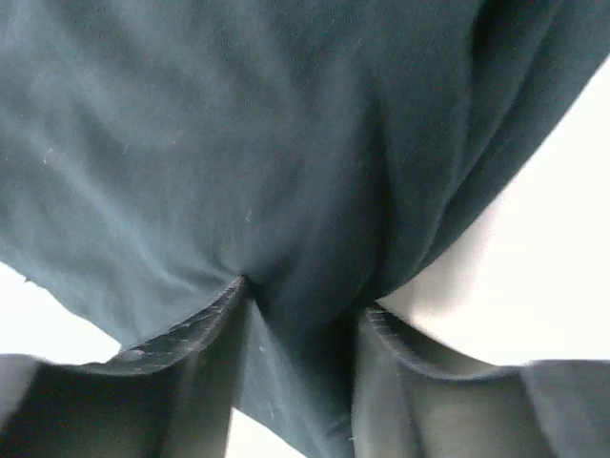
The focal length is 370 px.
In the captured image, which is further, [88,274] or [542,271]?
[88,274]

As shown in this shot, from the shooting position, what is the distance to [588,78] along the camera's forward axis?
8.1 centimetres

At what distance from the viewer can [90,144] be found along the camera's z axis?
0.136 meters

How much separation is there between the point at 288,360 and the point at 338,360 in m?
0.018

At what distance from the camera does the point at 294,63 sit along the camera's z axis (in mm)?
96

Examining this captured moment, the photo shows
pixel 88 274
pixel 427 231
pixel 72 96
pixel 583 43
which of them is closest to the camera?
pixel 583 43

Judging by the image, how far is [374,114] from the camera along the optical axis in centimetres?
9.3

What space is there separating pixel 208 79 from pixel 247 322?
3.02 inches

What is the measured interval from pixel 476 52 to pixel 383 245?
0.055 m

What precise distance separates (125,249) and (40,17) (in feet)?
0.278

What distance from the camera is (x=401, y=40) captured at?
8.5 centimetres

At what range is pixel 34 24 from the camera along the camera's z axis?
0.122 meters

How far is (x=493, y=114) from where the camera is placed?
89 mm

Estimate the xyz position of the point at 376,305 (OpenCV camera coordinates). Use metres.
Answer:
(0.023, 0.023, 0.117)

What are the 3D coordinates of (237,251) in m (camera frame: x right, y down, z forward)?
(-0.022, 0.006, 0.125)

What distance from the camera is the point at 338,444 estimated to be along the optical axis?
0.137m

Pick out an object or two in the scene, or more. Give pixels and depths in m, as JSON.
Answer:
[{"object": "black t-shirt", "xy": [239, 124], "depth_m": 0.111}]

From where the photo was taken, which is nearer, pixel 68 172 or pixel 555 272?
pixel 555 272
